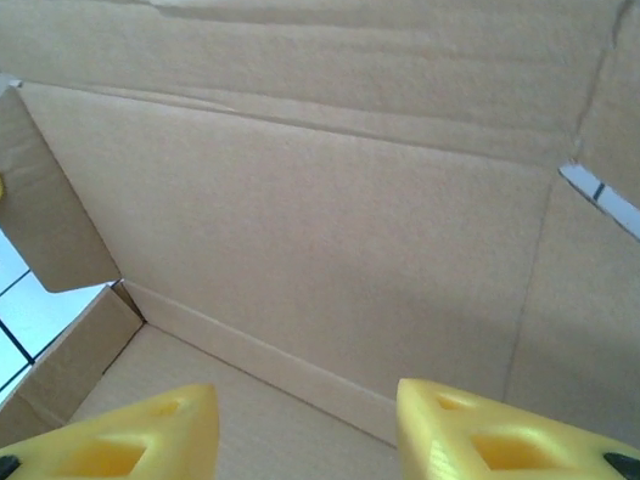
The arm's lateral step to align the jaws with the box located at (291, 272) is 0.004m to the left.
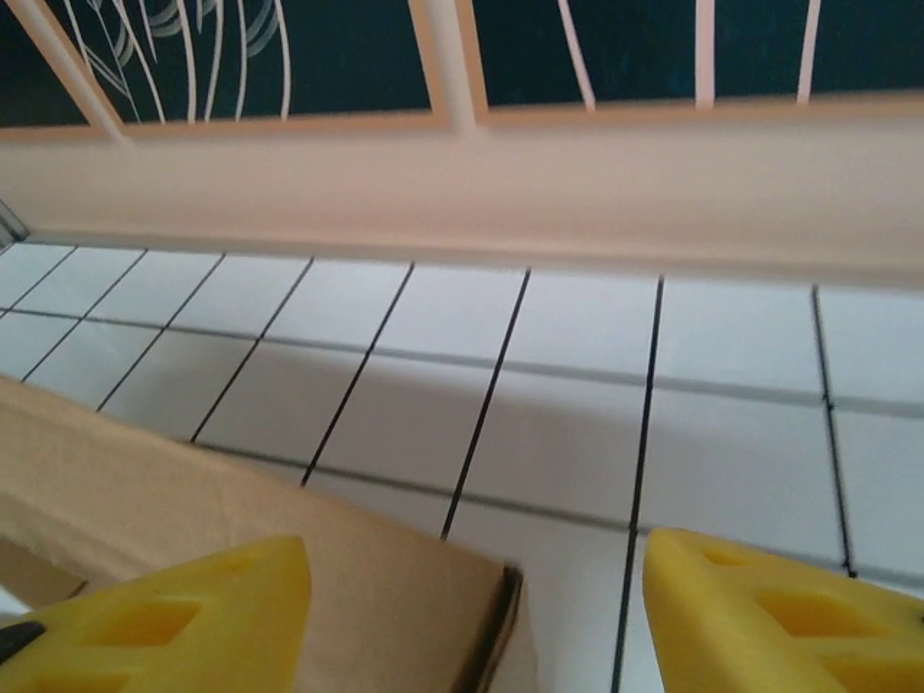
The arm's lateral step to align the jaws with the box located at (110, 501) is 0.109m to the left.
